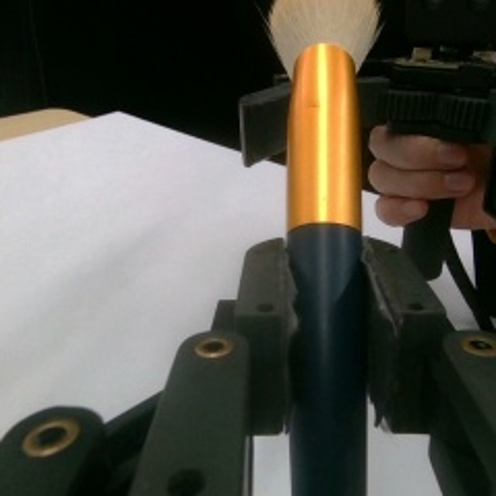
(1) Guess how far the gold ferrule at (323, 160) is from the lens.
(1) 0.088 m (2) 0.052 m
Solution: (1)
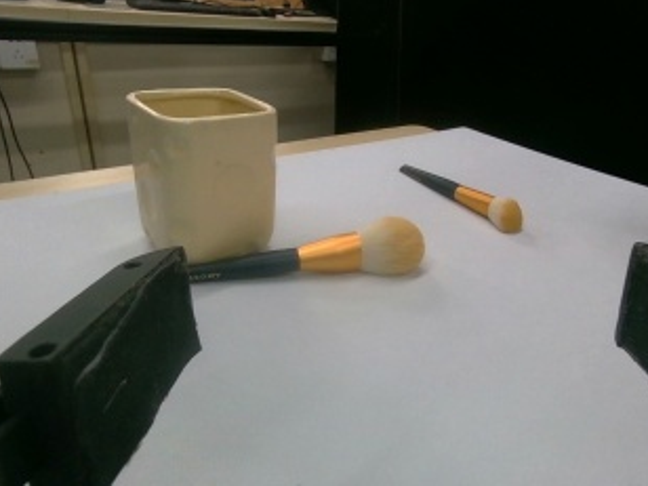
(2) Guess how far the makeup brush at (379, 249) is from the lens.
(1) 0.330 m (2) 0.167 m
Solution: (1)
